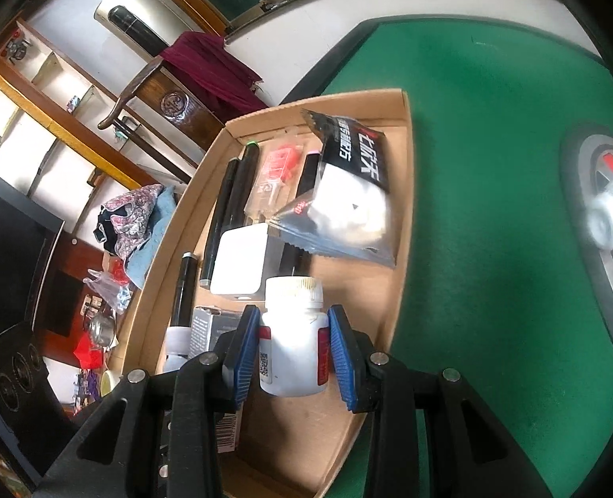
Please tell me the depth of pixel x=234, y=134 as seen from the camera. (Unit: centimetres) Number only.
24.2

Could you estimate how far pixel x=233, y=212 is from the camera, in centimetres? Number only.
19.5

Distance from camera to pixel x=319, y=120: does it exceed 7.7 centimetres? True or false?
True.

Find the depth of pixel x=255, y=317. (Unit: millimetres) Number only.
104

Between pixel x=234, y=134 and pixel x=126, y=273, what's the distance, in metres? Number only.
1.204

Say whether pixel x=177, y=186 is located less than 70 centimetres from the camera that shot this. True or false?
False.

